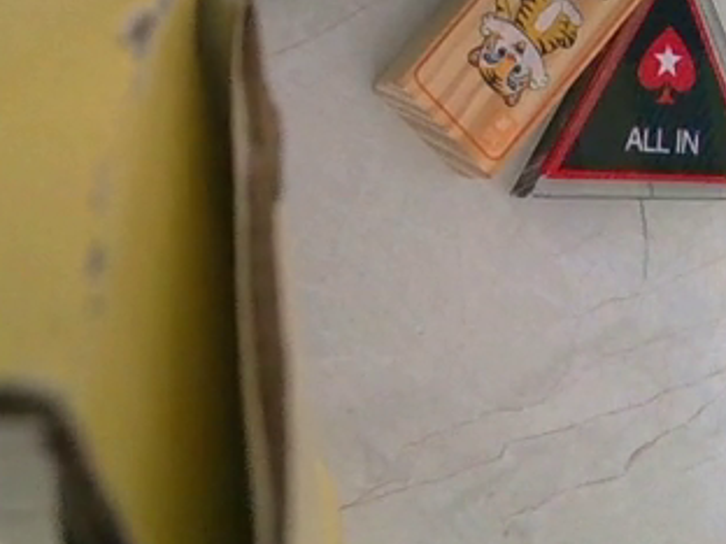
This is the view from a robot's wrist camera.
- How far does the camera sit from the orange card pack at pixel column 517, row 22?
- The camera is 18.7cm from the orange card pack at pixel column 517, row 22.
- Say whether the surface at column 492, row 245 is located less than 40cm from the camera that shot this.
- Yes
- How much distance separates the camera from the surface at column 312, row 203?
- Maybe 19.1cm.
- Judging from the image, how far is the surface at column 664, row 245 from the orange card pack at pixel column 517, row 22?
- Roughly 7.1cm in a straight line.
